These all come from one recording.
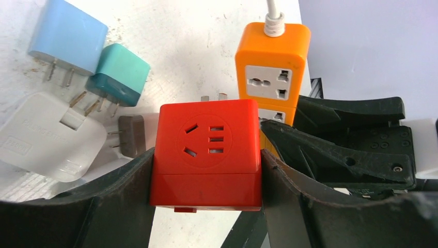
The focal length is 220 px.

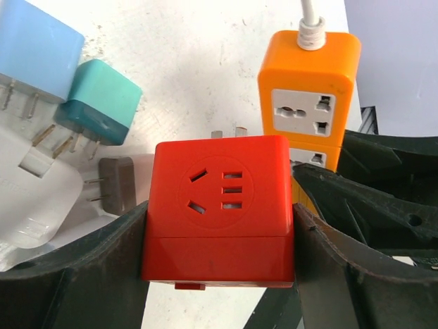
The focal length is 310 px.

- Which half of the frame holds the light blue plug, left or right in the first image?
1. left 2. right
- 1. left
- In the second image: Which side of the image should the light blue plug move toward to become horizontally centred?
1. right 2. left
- 1. right
